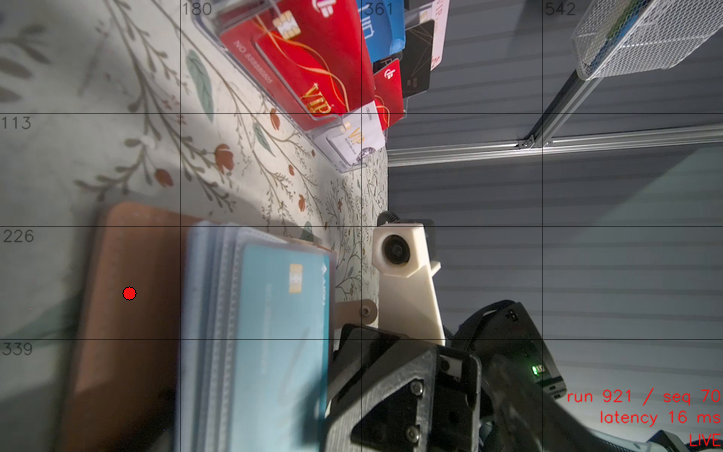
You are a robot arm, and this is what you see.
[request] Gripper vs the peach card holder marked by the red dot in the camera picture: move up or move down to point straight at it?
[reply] Up
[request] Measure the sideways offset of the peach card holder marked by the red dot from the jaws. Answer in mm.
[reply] Left: 63 mm
